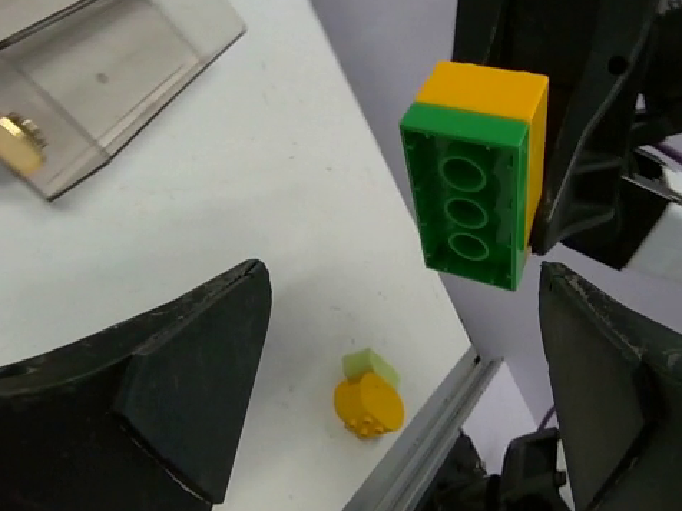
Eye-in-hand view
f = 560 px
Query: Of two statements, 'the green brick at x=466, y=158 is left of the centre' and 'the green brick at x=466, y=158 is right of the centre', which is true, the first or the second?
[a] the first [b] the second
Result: [b]
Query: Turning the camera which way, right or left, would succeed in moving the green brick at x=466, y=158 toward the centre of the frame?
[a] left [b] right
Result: [b]
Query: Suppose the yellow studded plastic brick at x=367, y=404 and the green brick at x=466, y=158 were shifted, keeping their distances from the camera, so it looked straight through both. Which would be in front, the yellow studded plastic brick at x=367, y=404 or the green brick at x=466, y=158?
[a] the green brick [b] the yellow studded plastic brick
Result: [a]
